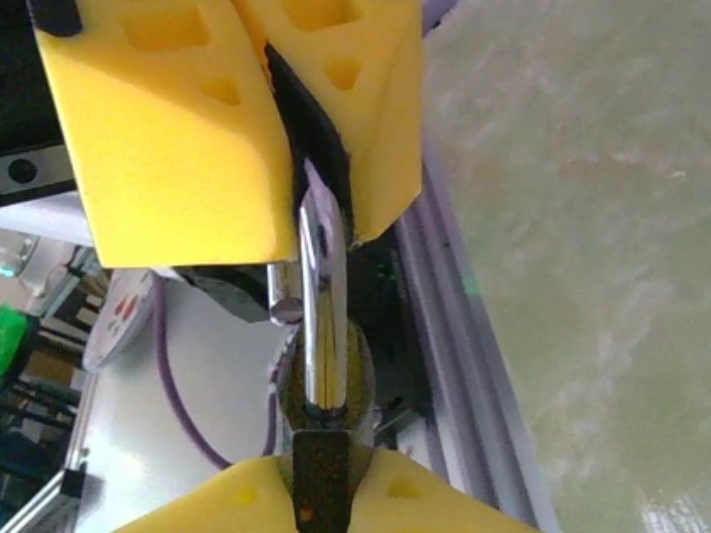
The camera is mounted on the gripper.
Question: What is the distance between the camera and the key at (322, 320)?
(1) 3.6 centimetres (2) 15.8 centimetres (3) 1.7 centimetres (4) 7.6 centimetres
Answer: 4

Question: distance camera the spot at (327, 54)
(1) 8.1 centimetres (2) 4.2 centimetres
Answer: 1

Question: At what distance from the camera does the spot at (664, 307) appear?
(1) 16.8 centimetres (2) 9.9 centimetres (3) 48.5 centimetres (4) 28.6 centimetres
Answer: 4

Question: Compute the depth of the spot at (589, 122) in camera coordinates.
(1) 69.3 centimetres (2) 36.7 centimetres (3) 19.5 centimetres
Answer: 2

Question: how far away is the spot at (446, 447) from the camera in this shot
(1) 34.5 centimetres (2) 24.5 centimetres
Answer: 1

